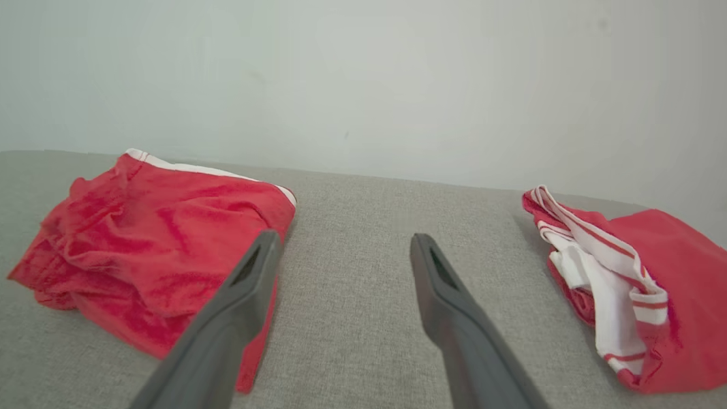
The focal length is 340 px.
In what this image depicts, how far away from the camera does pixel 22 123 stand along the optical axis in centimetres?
69.8

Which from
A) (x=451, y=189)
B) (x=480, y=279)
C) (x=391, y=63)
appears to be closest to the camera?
(x=480, y=279)

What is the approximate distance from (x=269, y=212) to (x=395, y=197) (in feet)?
0.515

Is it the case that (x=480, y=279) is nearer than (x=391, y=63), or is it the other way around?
(x=480, y=279)

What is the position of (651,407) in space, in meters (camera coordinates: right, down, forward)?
(0.164, 0.116, 0.193)

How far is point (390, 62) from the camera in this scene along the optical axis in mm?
534

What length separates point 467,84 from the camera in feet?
1.765

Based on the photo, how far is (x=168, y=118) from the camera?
63.2 cm

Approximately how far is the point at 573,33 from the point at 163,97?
2.295 ft

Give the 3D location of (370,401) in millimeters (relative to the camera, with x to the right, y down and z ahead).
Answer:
(4, 108, 187)

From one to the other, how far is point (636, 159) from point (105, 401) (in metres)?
0.734

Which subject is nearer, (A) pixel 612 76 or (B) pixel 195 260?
(B) pixel 195 260

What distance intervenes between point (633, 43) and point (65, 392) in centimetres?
72.1

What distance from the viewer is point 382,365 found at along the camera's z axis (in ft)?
0.666

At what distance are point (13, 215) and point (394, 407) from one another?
421 mm

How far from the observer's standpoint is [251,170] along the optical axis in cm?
44.0

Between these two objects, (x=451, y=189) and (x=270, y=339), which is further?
(x=451, y=189)

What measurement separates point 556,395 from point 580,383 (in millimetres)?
19

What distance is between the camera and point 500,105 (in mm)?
547

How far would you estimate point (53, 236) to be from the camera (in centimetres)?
18.6

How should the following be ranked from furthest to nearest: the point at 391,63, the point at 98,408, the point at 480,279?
the point at 391,63 → the point at 480,279 → the point at 98,408

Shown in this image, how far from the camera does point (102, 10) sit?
0.545m

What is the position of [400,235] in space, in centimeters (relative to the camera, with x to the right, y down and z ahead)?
(3.3, 2.8, 30.6)
